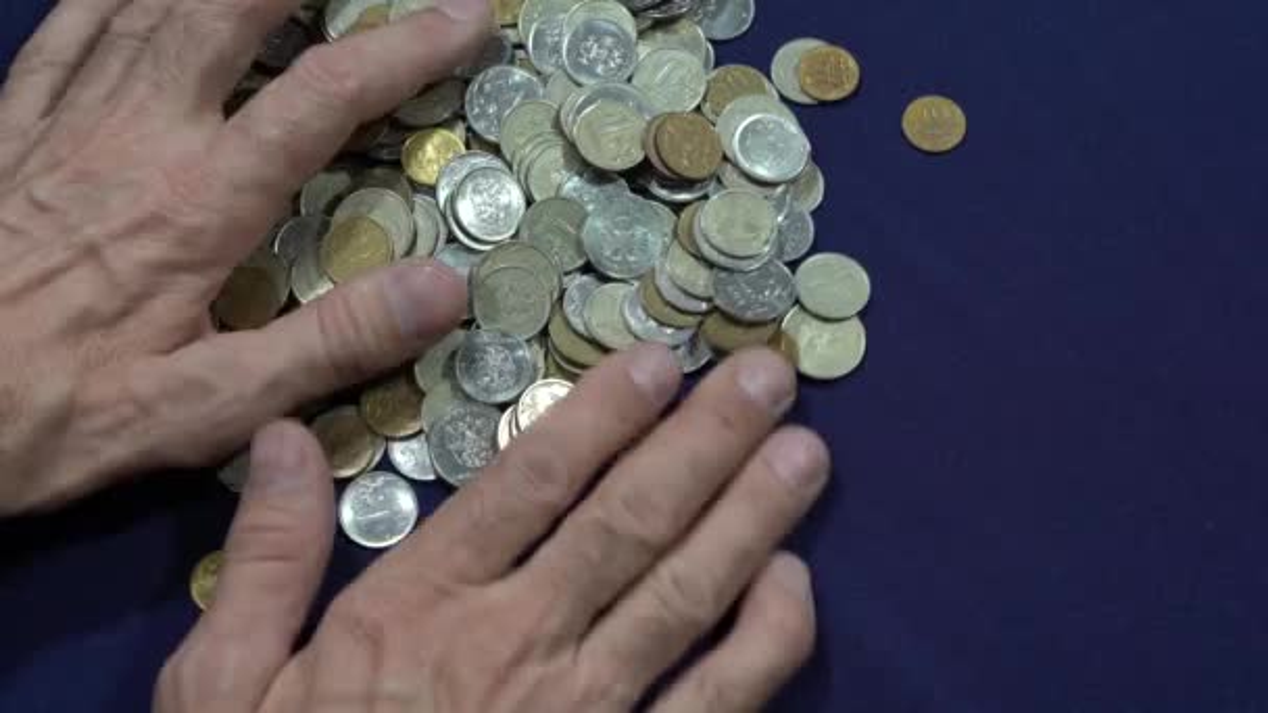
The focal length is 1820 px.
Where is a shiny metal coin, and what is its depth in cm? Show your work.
Location: (464, 443)
Edges: (445, 480), (484, 405)
Apparent size = √((484 - 445)² + (480 - 405)²) = 85 px
Real size ≈ 2.2 cm
Distance from the camera = focal length · real size / apparent size = 1820 · 2.2 / 85 = 47.1 cm
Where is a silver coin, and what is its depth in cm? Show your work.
Location: (493, 367)
Edges: (455, 361), (534, 374)
Apparent size = √((534 - 455)² + (374 - 361)²) = 80 px
Real size ≈ 2.1 cm
Distance from the camera = focal length · real size / apparent size = 1820 · 2.1 / 80 = 47.8 cm
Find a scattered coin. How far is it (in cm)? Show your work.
Location: (378, 509)
Edges: (340, 522), (416, 499)
Apparent size = √((416 - 340)² + (522 - 499)²) = 79 px
Real size ≈ 2.0 cm
Distance from the camera = focal length · real size / apparent size = 1820 · 2.0 / 79 = 46.1 cm
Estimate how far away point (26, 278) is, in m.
0.45
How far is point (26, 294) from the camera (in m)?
0.45
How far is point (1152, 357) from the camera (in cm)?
48.4
